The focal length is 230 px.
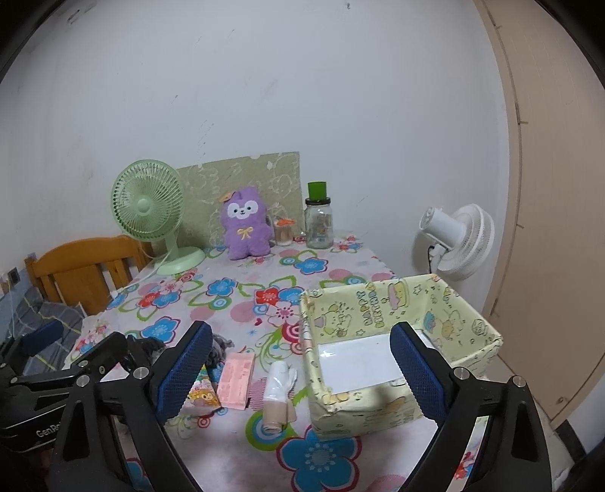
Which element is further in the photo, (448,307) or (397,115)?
(397,115)

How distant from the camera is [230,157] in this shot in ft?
2.188

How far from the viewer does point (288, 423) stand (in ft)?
0.701

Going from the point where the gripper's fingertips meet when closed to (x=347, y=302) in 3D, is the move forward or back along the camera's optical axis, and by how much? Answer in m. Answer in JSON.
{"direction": "forward", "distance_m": 0.159}

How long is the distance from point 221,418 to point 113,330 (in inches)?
13.05

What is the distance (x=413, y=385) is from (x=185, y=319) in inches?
16.55

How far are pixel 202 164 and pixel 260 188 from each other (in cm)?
21.1

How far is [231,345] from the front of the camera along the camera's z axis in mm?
334

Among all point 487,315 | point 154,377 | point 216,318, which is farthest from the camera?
point 487,315

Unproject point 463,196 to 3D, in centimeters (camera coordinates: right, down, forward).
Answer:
(70.8, -27.6, 81.1)

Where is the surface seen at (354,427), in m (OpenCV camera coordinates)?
(0.046, 0.144, 0.159)

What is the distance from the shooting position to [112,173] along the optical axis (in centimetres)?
60.1

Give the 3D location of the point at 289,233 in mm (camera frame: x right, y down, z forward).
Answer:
(-35, -79, 709)

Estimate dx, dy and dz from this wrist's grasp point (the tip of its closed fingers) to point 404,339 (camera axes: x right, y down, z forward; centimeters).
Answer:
(4.7, 0.1, -3.2)

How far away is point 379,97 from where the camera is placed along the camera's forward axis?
630mm

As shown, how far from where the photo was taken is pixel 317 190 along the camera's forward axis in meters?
0.614

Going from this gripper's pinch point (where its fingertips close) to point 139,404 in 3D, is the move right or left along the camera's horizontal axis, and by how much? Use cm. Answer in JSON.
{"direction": "left", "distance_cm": 5.1}

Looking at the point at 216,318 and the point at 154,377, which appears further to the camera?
the point at 216,318

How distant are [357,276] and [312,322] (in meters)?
0.247

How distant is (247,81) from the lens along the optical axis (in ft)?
1.864

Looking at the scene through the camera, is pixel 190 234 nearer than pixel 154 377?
No

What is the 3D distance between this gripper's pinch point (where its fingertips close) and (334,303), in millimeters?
165

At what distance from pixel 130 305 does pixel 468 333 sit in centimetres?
64.5

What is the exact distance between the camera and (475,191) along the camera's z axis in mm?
806

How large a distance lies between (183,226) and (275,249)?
0.341 m

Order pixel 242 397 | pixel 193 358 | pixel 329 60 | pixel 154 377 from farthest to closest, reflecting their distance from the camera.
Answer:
1. pixel 329 60
2. pixel 242 397
3. pixel 193 358
4. pixel 154 377

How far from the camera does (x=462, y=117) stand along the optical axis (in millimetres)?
667
